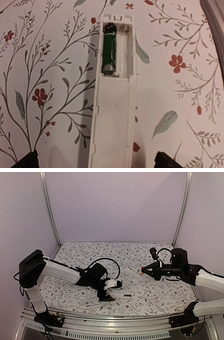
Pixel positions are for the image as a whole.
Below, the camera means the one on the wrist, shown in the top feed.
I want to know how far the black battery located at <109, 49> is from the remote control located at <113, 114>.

4.9cm

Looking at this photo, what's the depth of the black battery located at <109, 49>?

11.2cm

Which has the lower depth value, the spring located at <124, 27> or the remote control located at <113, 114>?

the remote control

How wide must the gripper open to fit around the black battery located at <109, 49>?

1.0cm

